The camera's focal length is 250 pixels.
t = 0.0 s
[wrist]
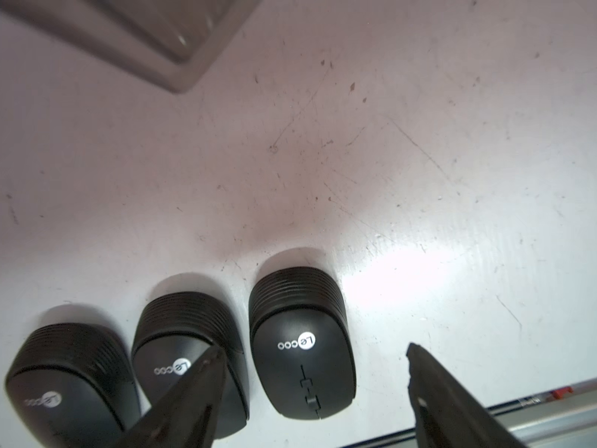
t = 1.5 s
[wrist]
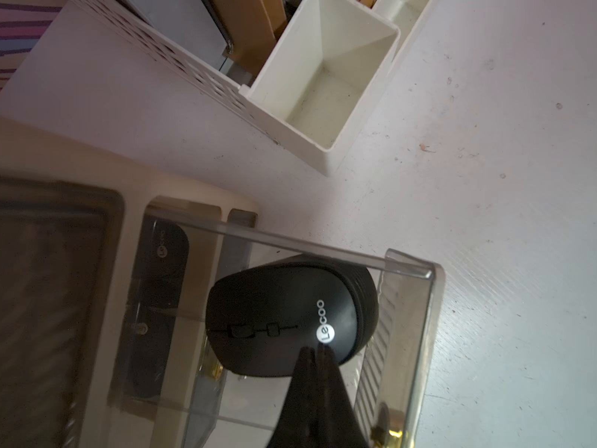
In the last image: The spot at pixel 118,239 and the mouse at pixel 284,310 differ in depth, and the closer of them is the spot at pixel 118,239.
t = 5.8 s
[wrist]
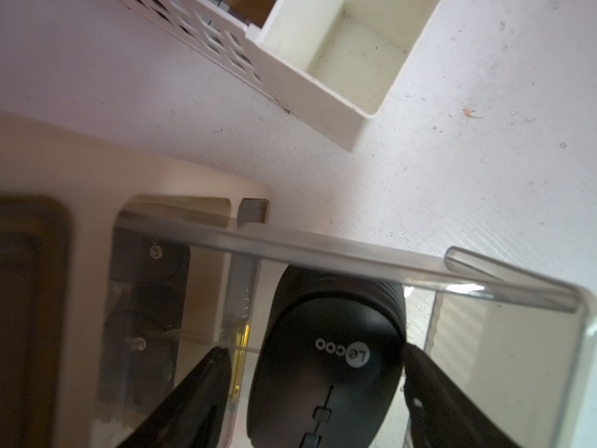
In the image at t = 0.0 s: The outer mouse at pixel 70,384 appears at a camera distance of 6 inches.
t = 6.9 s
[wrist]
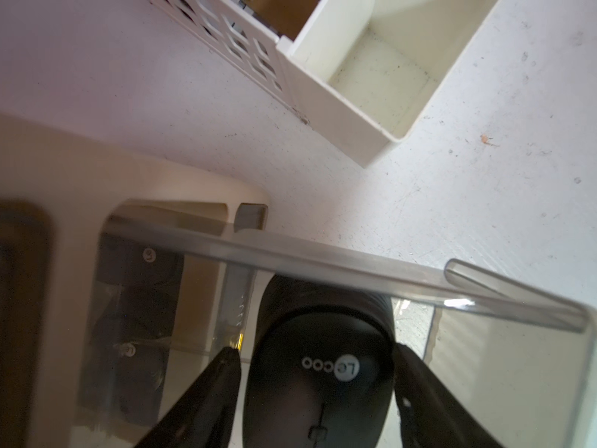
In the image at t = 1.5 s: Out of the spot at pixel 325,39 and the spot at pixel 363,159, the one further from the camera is the spot at pixel 363,159.
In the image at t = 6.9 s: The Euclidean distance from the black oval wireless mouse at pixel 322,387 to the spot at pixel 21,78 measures 13 inches.
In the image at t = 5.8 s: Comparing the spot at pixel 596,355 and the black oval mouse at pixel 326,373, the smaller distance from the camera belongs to the black oval mouse at pixel 326,373.
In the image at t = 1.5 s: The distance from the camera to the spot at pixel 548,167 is 8 inches.
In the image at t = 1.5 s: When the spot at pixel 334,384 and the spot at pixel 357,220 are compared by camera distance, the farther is the spot at pixel 357,220.
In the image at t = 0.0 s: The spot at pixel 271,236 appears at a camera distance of 6 inches.
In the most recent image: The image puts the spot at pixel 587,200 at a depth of 7 inches.
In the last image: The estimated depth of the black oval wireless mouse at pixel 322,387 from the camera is 3 inches.
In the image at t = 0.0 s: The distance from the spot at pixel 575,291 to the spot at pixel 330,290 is 6 inches.
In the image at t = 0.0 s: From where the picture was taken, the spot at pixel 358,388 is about 7 inches away.
